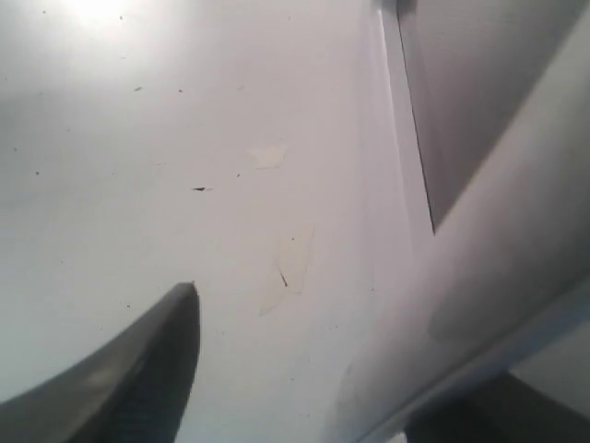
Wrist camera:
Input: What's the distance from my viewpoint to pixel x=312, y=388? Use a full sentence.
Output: The range from the camera to pixel x=312, y=388 is 22.5 cm.
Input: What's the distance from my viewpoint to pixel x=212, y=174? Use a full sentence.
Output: The range from the camera to pixel x=212, y=174 is 29.8 cm.
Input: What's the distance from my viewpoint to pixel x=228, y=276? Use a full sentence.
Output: The range from the camera to pixel x=228, y=276 is 25.8 cm.
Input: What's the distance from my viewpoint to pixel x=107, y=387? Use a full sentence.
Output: The range from the camera to pixel x=107, y=387 is 7.1 cm.
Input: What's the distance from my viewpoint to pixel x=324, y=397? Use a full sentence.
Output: The range from the camera to pixel x=324, y=397 is 22.3 cm.
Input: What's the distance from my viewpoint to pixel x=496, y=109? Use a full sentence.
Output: The range from the camera to pixel x=496, y=109 is 28.7 cm.
